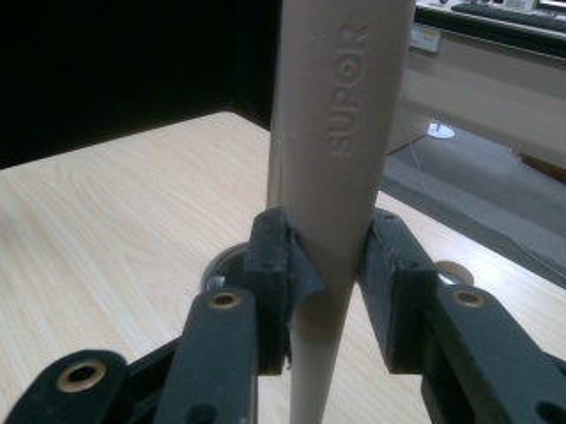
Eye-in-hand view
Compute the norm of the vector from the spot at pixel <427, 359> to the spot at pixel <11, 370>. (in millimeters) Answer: Somewhere around 374mm.
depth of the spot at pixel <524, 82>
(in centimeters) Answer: Looks like 133.1cm.
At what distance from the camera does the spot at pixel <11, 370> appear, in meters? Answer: The depth is 0.326m.
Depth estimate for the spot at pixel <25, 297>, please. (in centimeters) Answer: Its depth is about 38.5cm.
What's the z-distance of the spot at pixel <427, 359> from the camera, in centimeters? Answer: Approximately 7.6cm.
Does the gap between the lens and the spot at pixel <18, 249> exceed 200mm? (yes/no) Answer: Yes.
